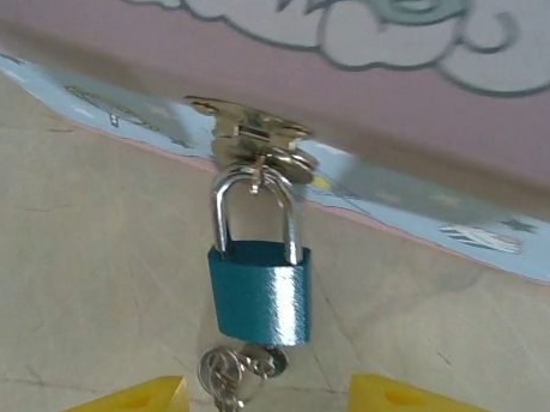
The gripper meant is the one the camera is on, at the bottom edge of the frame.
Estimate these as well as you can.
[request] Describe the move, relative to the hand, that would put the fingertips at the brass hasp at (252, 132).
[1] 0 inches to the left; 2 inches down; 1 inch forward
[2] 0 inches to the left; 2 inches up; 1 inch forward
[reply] 2
